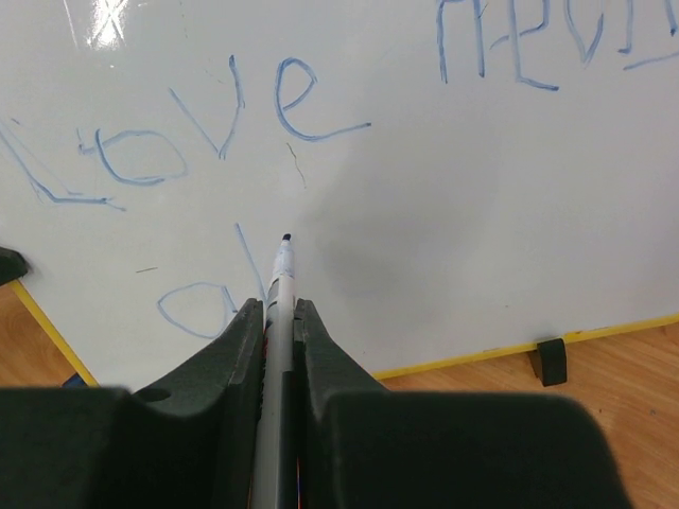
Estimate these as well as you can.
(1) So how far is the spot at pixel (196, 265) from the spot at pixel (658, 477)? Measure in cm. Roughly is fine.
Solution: around 27cm
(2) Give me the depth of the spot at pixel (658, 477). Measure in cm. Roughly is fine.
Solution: around 26cm
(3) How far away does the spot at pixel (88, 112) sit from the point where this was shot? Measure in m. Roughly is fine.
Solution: around 0.17m
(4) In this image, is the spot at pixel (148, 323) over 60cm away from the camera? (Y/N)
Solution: N
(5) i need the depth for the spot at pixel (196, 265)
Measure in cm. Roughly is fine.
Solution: around 22cm
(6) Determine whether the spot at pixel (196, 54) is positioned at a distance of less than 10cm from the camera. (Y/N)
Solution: N
